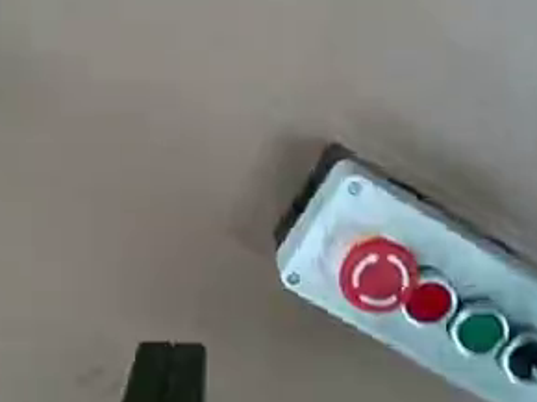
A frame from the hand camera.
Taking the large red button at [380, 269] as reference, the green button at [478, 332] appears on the right side in the photo.
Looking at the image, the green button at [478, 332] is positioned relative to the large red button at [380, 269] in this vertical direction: down.
